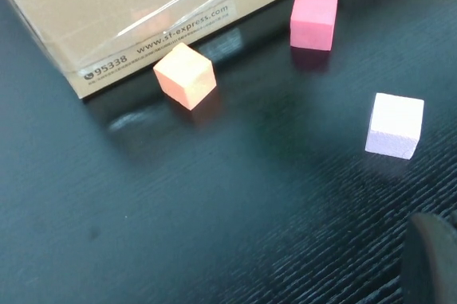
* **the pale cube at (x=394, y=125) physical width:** 1.5 inches.
